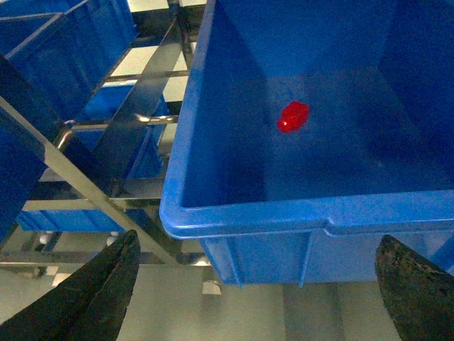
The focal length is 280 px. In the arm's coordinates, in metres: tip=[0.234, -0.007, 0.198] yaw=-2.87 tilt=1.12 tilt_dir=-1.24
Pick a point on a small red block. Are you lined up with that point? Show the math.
Small red block: pixel (292, 116)
Where the gripper would land if it went straight down: (268, 325)
Offset right in the picture ~ 0.061 m
Offset up in the picture ~ 0.324 m
Picture right, in the arm's axes = (cos(yaw), sin(yaw)) = (cos(-2.87), sin(-2.87)) = (-0.963, -0.268)
Picture up, in the arm's axes = (-sin(yaw), cos(yaw)) = (0.268, -0.963)
Move = offset right * picture right + offset up * picture up = 0.061 * (-0.963, -0.268) + 0.324 * (0.268, -0.963) = (0.028, -0.328) m
Target = tip + move = (0.234, -0.007) + (0.028, -0.328) = (0.262, -0.335) m
Length of the move = sqrt(0.028**2 + (-0.328)**2) = 0.329 m
Lined up (within 0.02 m)? 0.329 >= 0.02, so no
